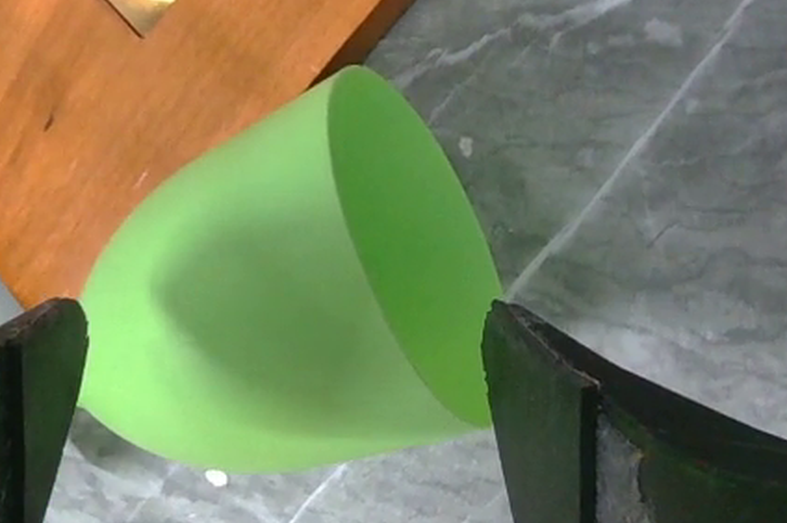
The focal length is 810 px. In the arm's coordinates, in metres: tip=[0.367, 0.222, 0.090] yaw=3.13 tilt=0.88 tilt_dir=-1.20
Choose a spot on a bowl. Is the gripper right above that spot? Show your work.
Bowl: at (294, 295)
Where the gripper would land: (282, 319)
Offset right in the picture ≈ 0.004 m
Offset up in the picture ≈ 0.005 m
Picture right, in the arm's axes = (cos(yaw), sin(yaw)) = (cos(3.13), sin(3.13)) = (-1.000, 0.012)
Picture up, in the arm's axes = (-sin(yaw), cos(yaw)) = (-0.012, -1.000)
Move = offset right × picture right + offset up × picture up = 0.004 × (-1.000, 0.012) + 0.005 × (-0.012, -1.000) = (-0.004, -0.005) m
New position = tip + move = (0.367, 0.222) + (-0.004, -0.005) = (0.363, 0.217) m
Distance to move = √((-0.004)² + (-0.005)²) = 0.006 m
Lined up (within 0.02 m)? 0.006 < 0.02, so yes
